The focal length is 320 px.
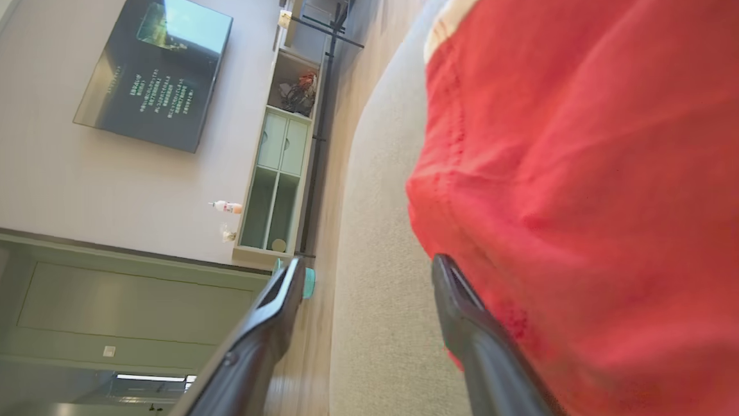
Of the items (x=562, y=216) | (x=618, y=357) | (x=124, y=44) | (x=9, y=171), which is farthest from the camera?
(x=124, y=44)

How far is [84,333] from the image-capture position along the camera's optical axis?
2.29m

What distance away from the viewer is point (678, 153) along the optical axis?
0.293 feet

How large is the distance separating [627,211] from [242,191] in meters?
2.37

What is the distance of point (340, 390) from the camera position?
31.1cm

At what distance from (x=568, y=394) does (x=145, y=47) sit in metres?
2.94

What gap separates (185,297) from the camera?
2.69 metres

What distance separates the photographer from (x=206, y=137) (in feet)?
7.45

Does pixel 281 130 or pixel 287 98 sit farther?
pixel 287 98

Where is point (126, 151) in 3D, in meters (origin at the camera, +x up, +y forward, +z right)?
(0.376, 2.054, -1.604)

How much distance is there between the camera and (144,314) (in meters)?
2.53

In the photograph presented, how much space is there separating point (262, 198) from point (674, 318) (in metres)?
2.12

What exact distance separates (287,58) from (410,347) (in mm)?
2578

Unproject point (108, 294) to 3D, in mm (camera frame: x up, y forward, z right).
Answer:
(-710, 2450, -2149)

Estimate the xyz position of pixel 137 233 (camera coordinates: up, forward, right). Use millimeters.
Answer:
(-159, 1947, -1476)

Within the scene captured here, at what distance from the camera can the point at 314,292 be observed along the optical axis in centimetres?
190.0

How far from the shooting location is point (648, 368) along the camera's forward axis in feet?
0.26

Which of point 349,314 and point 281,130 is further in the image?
point 281,130

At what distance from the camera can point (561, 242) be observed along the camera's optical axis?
0.354 feet

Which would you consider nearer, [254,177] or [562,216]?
[562,216]

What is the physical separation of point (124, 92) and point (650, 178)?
2.73 metres

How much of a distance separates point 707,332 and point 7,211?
2800 mm

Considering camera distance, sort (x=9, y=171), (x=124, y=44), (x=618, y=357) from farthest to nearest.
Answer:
1. (x=124, y=44)
2. (x=9, y=171)
3. (x=618, y=357)
